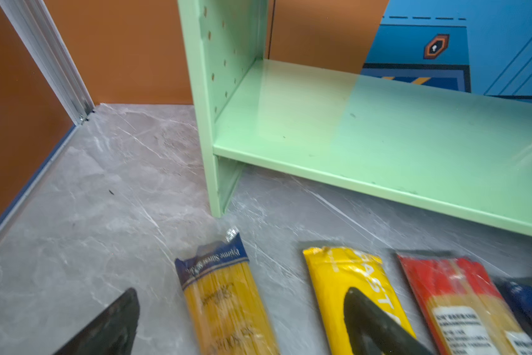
Query: need to line the fingers up with the yellow bag located at (340,268), which way, left or right?
a) right
b) left
Result: a)
Query: Along the gripper's axis, how far is the yellow bag located at (340,268) ahead of the jaws?
a) 0.098 m
b) 0.046 m
Result: a)
